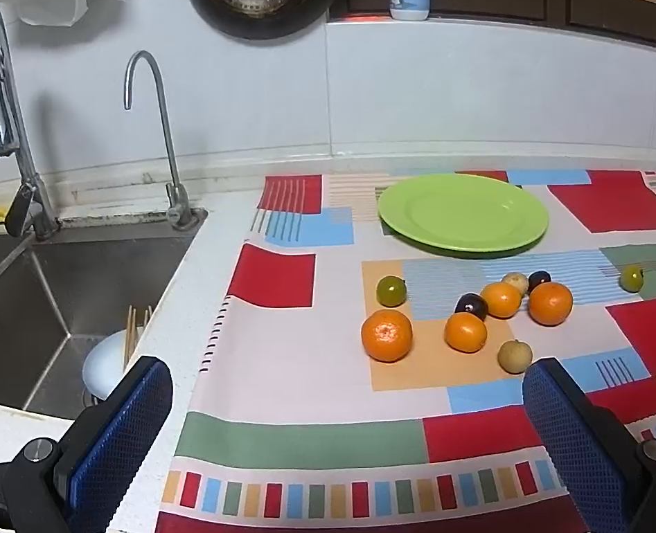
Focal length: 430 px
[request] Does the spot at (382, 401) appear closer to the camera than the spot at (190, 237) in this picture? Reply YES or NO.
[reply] YES
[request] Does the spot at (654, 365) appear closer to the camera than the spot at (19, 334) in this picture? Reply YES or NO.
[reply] YES
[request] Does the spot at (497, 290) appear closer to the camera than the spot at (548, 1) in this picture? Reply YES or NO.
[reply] YES
